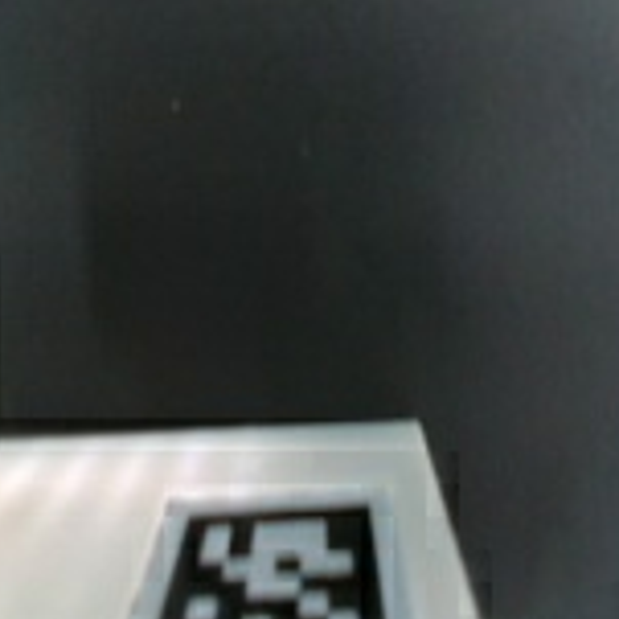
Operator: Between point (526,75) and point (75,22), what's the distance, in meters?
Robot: 0.056 meters
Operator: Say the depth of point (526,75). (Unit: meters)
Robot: 0.081 meters
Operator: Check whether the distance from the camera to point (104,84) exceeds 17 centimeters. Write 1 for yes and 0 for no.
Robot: 0
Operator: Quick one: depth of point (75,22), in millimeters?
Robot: 81 millimeters
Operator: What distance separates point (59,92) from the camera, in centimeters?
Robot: 8.2 centimeters
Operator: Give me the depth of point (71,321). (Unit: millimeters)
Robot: 85 millimeters
